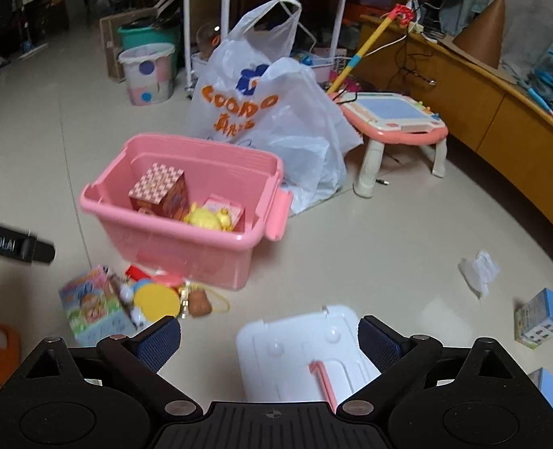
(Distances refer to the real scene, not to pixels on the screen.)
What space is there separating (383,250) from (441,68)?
0.572 meters

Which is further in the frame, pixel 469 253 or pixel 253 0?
pixel 253 0

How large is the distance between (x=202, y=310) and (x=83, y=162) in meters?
0.547

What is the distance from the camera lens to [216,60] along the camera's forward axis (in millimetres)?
569

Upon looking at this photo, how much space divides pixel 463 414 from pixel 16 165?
3.437ft

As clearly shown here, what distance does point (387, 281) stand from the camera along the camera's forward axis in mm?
512

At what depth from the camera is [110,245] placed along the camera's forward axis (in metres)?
0.499

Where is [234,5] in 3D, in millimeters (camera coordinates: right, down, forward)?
(-109, -602, 658)

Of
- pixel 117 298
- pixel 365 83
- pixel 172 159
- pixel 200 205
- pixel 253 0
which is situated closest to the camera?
pixel 117 298

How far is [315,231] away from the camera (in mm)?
574

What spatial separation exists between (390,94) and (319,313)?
25.55 inches

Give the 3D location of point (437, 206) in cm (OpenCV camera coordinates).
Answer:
(40.2, -5.2, 68.1)

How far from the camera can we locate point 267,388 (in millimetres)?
355

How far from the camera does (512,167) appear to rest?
62.3cm

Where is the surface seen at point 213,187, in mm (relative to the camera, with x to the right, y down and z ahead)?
(-109, -65, 515)

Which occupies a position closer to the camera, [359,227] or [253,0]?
[359,227]

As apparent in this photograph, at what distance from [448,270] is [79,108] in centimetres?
124.5

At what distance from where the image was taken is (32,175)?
618mm

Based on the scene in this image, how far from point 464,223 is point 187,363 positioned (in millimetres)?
689

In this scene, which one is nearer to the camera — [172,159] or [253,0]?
[172,159]

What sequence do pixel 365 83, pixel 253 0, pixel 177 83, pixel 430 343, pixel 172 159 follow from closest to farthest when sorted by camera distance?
pixel 430 343 → pixel 172 159 → pixel 253 0 → pixel 365 83 → pixel 177 83

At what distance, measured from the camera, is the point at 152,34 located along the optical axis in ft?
2.723

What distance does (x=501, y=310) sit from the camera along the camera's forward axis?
1.601 feet
